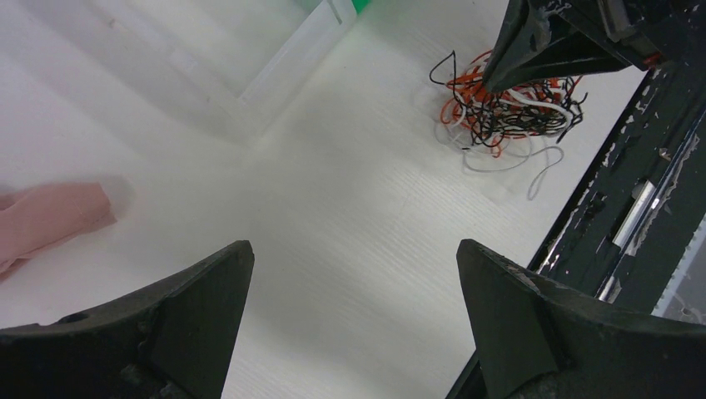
Give me the range from the camera to the spot at pixel (94, 245). Give it in m.
Answer:
~0.261 m
Find the distance between the spot at pixel (223, 148) and the camera. Give it in m.
Answer:
~0.278 m
Distance, the spot at pixel (251, 313) to the spot at pixel (377, 28), in m?
Answer:
~0.253 m
Could you estimate how far the spot at pixel (281, 273) is from the camera, in m?
Answer:
~0.281 m
The spot at pixel (377, 28) is how far from the camera, in m?
Answer:
~0.300 m
For this image, is the spot at pixel (335, 146) less than 0.5 m away from the camera?
Answer:
yep
